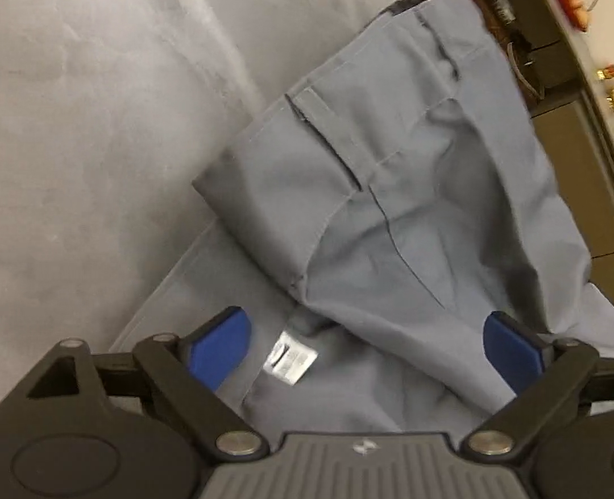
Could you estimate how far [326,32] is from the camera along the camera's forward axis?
0.251m

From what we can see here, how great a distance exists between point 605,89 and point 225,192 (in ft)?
5.509

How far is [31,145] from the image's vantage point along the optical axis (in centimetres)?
13.3

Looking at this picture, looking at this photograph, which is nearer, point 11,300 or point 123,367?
point 123,367

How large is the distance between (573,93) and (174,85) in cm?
138.0

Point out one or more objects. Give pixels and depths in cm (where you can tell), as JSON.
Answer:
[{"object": "small white label", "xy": [291, 358]}, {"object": "grey garment", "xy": [420, 197]}, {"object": "counter", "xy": [67, 61], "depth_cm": 14.5}]

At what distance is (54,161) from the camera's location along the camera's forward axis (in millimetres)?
139

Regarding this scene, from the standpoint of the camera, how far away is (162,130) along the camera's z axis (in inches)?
6.75

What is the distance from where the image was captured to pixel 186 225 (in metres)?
0.172

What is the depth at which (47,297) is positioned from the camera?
0.131 metres

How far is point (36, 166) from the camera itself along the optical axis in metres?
0.134

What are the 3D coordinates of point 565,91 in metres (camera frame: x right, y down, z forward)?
(0.873, -0.533, 1.170)

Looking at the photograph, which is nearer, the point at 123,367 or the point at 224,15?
the point at 123,367

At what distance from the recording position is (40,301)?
5.05 inches

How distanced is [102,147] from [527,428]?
0.167 m

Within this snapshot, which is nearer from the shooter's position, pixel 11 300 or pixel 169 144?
pixel 11 300

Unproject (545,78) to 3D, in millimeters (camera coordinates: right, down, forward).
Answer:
(898, -651, 1329)

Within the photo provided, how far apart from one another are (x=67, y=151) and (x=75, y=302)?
0.187 feet
